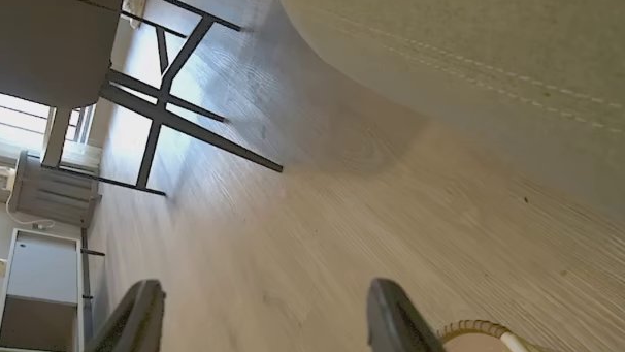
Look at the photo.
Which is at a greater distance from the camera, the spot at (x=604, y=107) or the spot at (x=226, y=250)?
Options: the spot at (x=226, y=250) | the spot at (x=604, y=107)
the spot at (x=226, y=250)
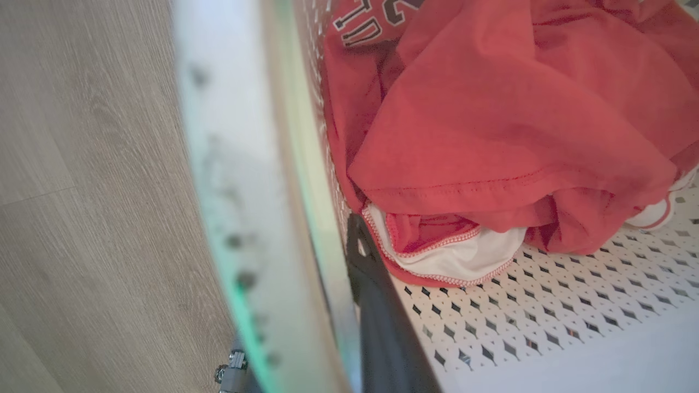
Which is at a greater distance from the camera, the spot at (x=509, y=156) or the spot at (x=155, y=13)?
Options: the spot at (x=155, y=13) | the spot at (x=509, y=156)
the spot at (x=155, y=13)
